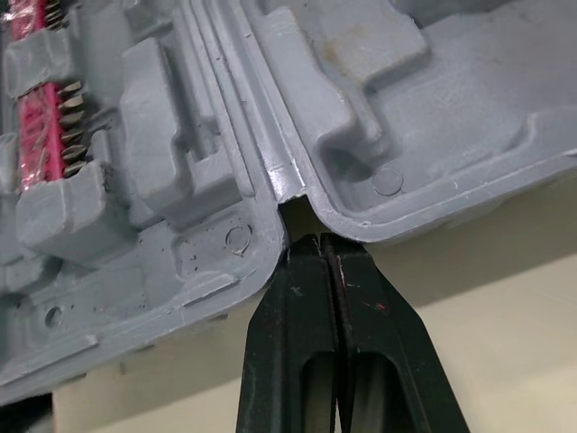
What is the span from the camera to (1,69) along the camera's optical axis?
0.157 m

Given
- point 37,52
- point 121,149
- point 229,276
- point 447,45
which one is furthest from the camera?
point 37,52

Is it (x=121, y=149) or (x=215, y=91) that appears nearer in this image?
(x=215, y=91)

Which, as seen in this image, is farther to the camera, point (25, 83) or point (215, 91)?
point (25, 83)

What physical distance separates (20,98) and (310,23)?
12.3cm

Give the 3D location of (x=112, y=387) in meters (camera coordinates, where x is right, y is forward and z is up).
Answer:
(-0.060, 0.116, -0.058)

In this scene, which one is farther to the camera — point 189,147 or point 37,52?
point 37,52

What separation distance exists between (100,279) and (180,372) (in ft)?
0.148

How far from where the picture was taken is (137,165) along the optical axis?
10.9cm

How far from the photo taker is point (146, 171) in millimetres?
106

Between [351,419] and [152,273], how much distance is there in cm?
7.8

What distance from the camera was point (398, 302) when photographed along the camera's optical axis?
0.065 meters

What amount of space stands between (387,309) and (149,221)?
87mm

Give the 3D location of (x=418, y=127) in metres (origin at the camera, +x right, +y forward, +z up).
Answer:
(0.038, 0.103, 0.026)

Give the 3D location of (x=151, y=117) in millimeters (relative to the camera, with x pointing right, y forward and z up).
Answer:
(-45, 113, 31)

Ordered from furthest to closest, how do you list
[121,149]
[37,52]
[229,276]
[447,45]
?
[37,52] → [121,149] → [447,45] → [229,276]

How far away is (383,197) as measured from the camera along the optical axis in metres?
0.098

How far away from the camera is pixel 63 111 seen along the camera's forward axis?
5.51 inches

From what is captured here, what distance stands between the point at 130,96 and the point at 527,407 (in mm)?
147

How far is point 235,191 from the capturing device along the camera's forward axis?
4.08 inches

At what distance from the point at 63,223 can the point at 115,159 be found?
2.8cm

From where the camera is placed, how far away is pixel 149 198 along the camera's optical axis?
0.103 meters

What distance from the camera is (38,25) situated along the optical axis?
0.160m
